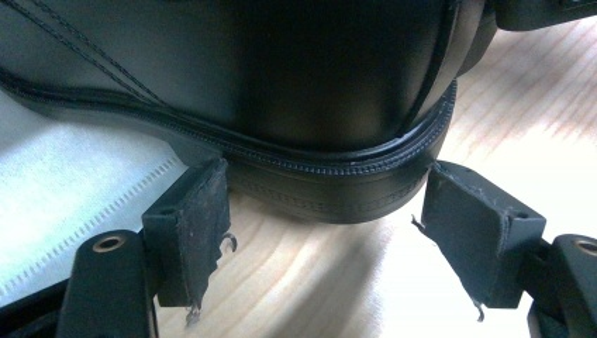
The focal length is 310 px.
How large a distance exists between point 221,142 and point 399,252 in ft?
0.278

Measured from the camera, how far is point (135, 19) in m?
0.087

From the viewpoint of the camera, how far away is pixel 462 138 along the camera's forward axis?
15.0 cm

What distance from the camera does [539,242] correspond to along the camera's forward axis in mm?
68

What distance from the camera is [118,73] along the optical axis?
11.2 centimetres

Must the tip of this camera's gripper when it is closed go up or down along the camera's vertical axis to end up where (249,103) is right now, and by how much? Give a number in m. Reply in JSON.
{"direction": "up", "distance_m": 0.026}

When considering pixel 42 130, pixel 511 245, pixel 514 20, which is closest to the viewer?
pixel 511 245

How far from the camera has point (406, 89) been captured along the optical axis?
6.9cm

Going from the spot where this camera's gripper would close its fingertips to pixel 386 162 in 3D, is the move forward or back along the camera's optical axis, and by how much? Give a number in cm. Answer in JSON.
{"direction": "back", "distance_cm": 3.2}

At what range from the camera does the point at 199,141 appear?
94 millimetres

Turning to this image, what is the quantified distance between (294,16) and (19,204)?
0.467 feet

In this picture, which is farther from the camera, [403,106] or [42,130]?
[42,130]

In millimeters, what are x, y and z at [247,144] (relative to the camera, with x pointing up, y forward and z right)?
(7, 89, -15)

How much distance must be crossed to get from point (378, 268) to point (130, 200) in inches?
4.19

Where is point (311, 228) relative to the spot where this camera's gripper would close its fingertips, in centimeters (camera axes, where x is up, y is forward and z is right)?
(-1.9, 1.7, -0.4)

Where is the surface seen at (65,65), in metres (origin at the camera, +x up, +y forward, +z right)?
(0.038, 0.112, -0.086)

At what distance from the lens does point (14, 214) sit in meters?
0.125

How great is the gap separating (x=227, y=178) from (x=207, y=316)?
2.16 inches

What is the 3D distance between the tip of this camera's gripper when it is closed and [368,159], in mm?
34

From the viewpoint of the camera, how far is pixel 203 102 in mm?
87

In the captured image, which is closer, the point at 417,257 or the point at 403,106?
the point at 403,106

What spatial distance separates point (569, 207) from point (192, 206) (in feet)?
0.526

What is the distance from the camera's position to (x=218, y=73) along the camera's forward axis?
8.9cm

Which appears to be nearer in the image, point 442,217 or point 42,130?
point 442,217

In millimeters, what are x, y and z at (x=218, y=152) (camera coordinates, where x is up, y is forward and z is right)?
(5, 94, -24)

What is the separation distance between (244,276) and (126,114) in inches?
2.92

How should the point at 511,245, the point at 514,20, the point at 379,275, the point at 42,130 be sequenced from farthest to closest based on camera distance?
the point at 42,130, the point at 379,275, the point at 514,20, the point at 511,245
